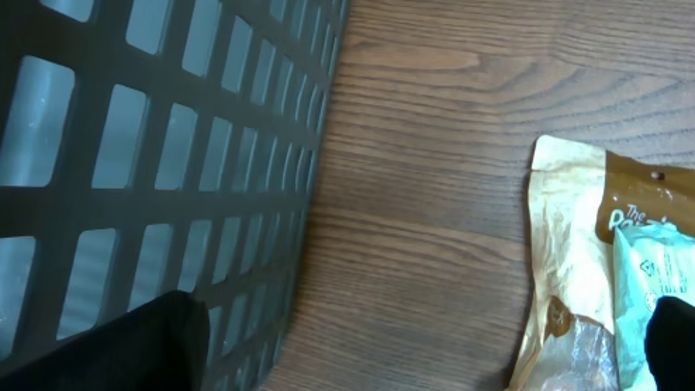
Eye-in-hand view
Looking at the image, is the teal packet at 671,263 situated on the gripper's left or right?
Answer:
right
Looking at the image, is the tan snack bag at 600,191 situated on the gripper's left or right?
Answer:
right
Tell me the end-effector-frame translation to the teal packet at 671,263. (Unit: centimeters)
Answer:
13.8 cm to the right; 8.8 cm down; 12.5 cm forward
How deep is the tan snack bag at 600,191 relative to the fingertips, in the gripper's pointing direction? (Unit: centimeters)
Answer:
16.5 cm
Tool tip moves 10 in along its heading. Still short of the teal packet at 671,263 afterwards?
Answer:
no
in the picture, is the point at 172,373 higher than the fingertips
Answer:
no
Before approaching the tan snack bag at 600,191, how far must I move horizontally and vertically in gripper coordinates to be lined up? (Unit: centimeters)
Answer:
10.9 cm to the right; 6.6 cm down
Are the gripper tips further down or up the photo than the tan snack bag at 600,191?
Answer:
down
